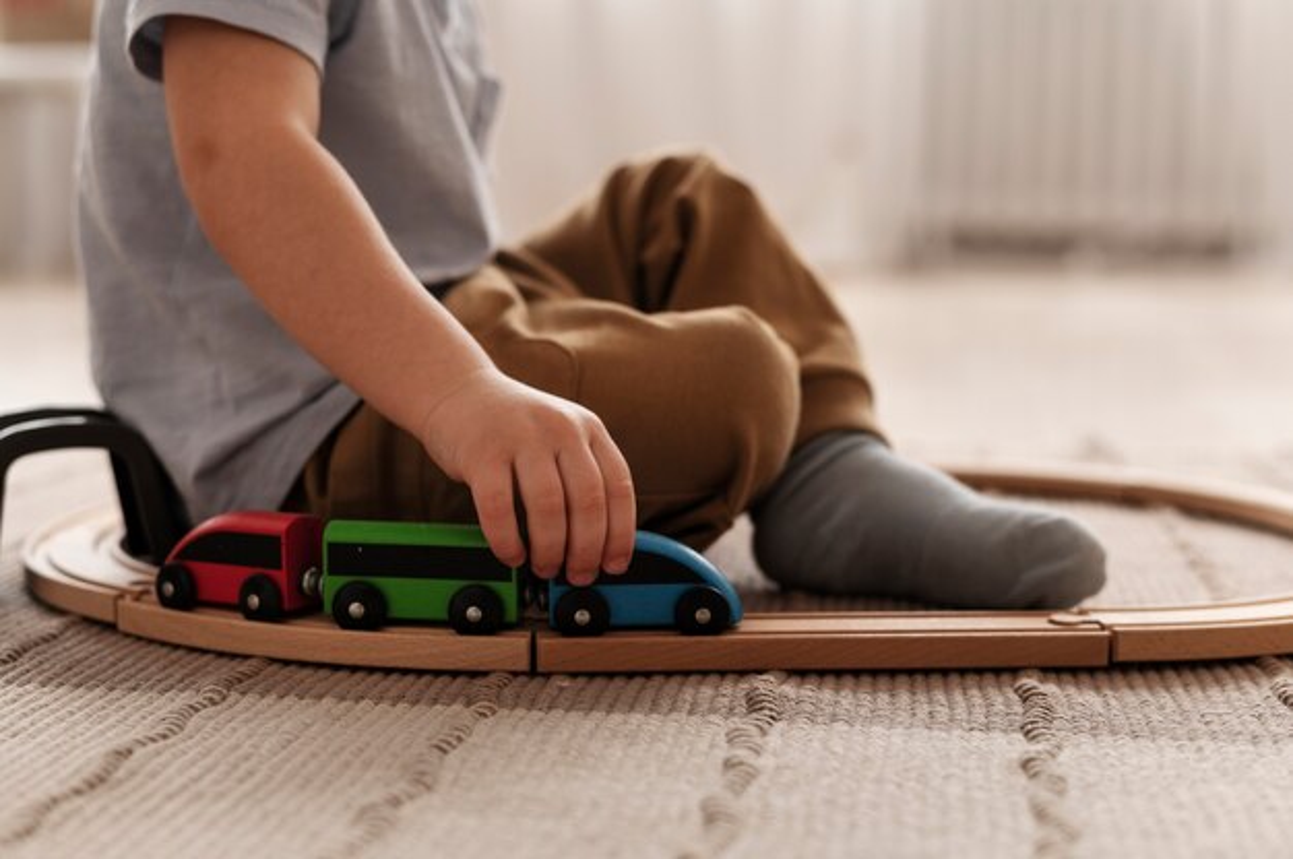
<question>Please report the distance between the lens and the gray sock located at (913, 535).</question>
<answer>about 111.2 cm</answer>
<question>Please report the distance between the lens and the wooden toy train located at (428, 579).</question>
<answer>about 100.5 cm</answer>
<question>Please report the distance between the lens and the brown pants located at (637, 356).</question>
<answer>about 108.1 cm</answer>
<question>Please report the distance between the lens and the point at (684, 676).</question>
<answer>about 99.3 cm</answer>
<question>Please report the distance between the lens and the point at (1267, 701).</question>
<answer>about 97.5 cm</answer>
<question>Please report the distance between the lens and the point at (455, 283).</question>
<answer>about 116.2 cm</answer>
